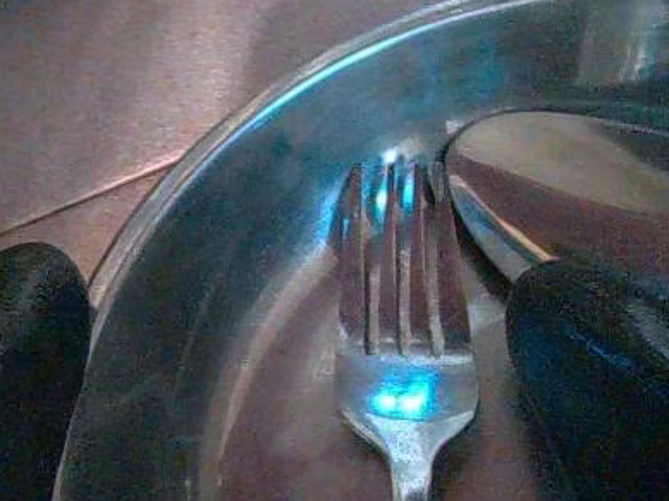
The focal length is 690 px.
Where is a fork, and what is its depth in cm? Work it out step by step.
Pixel: (406, 376)
Endpoints: (349, 423), (466, 423)
Span in the image = 466 − 349 = 117 px
Physical span ≈ 1.9 cm
Distance from the camera = focal length × physical span ÷ span in the image = 690 × 1.9 ÷ 117 = 11.2 cm
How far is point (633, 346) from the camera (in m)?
0.07
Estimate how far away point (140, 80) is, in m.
0.19
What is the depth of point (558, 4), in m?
0.12
